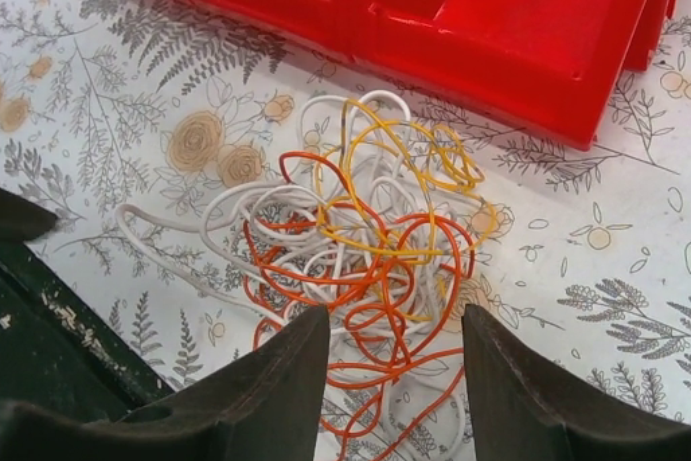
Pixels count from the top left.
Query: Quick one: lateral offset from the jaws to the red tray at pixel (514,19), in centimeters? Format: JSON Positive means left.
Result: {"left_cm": -5.7}
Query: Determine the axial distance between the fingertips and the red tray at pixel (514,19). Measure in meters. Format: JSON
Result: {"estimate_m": 0.173}
